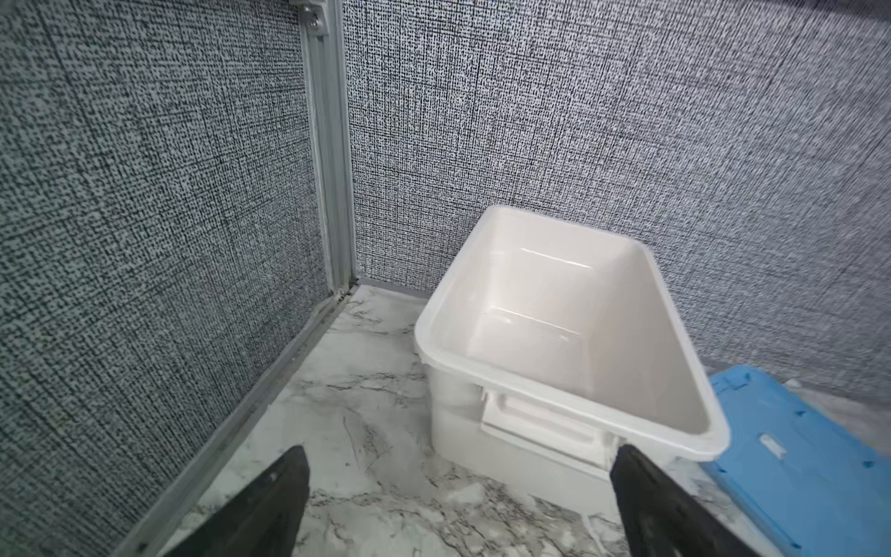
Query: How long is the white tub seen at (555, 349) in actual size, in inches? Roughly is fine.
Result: 13 in.
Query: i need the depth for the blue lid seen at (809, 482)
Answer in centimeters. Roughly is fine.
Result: 38 cm.
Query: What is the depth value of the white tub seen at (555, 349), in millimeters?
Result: 513 mm.
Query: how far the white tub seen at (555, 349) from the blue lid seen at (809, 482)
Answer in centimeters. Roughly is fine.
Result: 33 cm.
